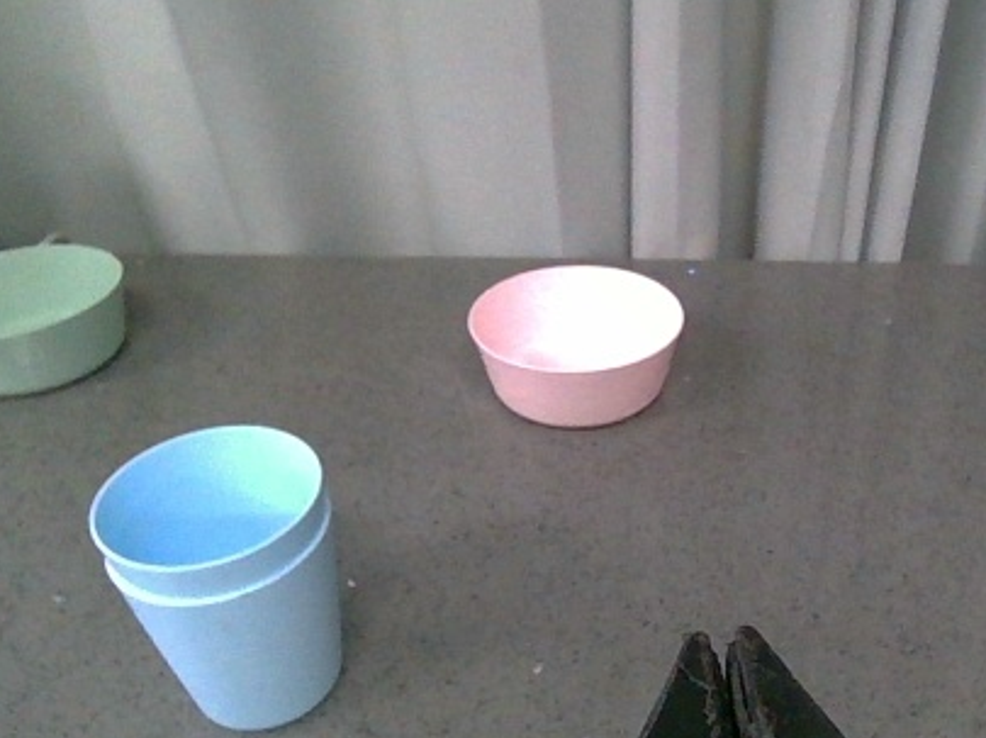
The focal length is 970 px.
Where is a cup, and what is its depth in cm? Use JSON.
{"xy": [210, 524], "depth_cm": 37.1}
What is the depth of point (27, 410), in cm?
54.8
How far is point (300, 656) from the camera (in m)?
0.352
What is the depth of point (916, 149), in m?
0.649
